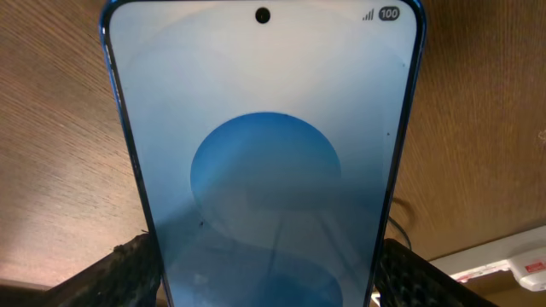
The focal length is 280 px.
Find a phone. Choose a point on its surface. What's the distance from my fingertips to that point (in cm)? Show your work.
Where the fingertips would meet: pixel (270, 252), depth ≈ 9.5 cm
Phone: pixel (264, 85), depth ≈ 7.0 cm
Ahead = object depth − fingertip depth = 7.0 − 9.5 = -2.5 cm
Right of the fingertips ≈ -0.1 cm
Down from the fingertips ≈ -5.1 cm
Total distance = √(ahead² + right² + down²) = √((-2.5)² + (-0.1)² + (-5.1)²) = 5.7 cm
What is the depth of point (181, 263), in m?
0.09
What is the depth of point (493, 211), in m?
0.30
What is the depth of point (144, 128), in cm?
7.4
